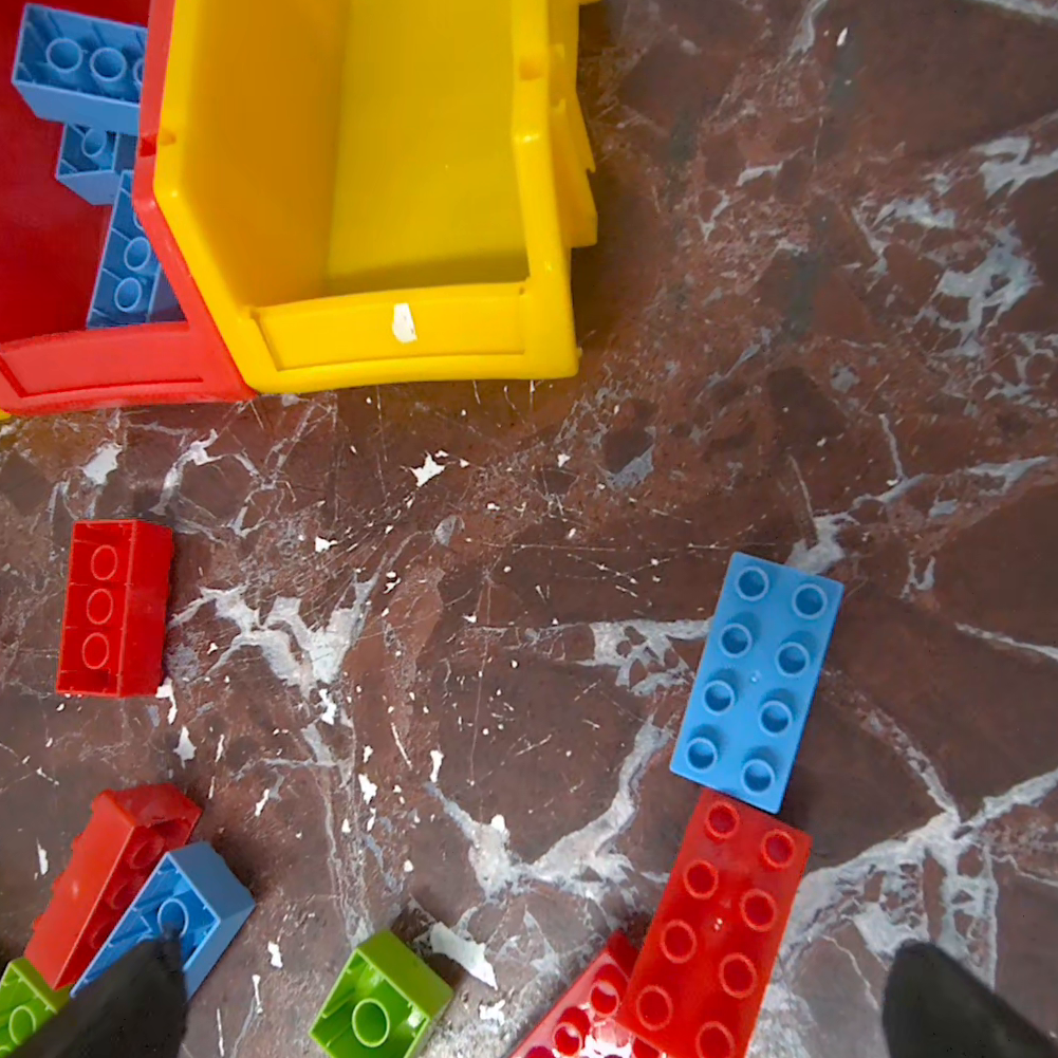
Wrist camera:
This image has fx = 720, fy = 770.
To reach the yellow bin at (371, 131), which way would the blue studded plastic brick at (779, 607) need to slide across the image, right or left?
Left
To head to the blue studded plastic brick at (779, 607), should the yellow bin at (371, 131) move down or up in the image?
Down
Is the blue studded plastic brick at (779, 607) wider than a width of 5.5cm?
No
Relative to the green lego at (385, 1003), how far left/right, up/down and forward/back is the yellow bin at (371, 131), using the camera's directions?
1.7cm to the left, 29.2cm up, 6.0cm forward
